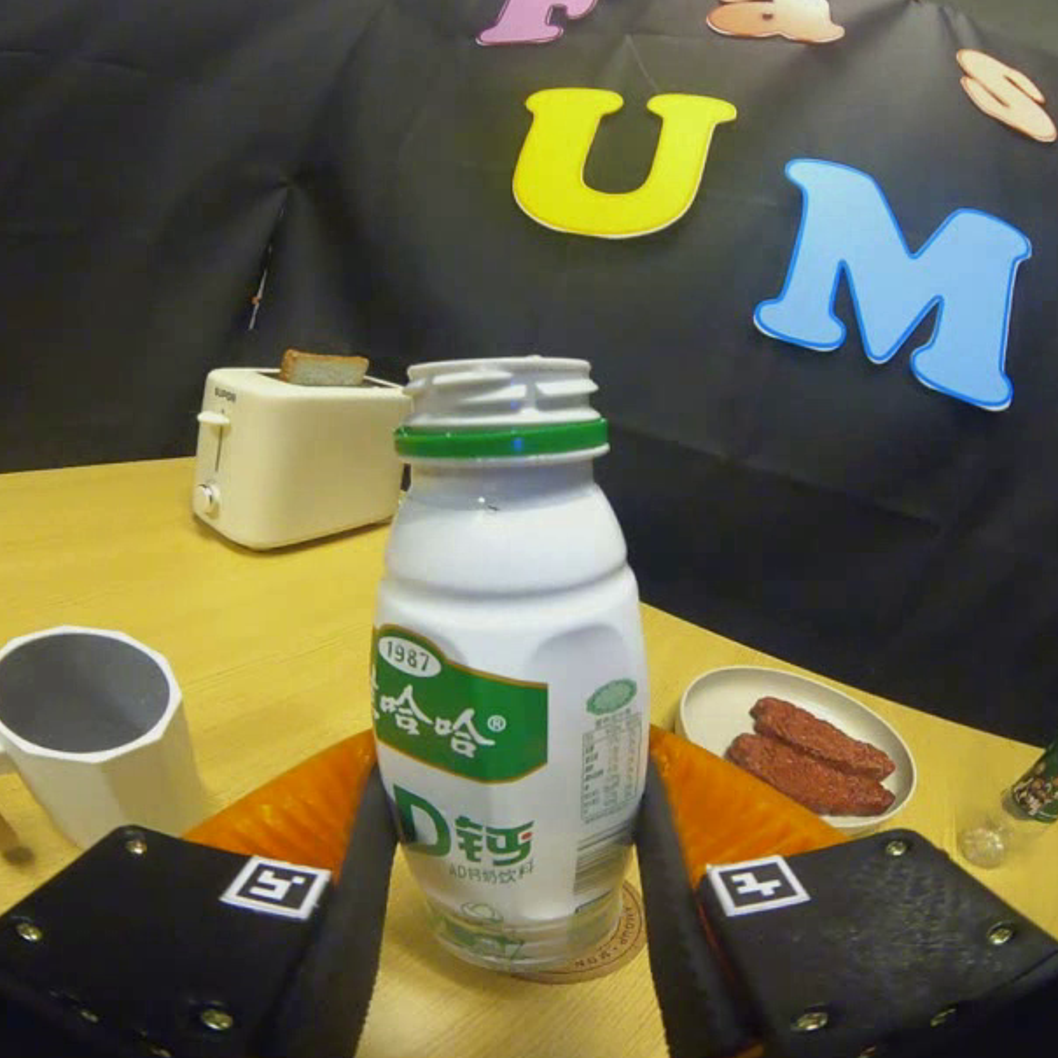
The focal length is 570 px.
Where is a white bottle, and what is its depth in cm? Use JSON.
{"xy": [511, 588], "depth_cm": 8.7}
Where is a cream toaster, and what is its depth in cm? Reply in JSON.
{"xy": [292, 457], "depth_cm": 53.9}
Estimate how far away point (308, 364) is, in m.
0.594
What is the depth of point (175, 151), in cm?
74.1
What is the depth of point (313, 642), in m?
0.423
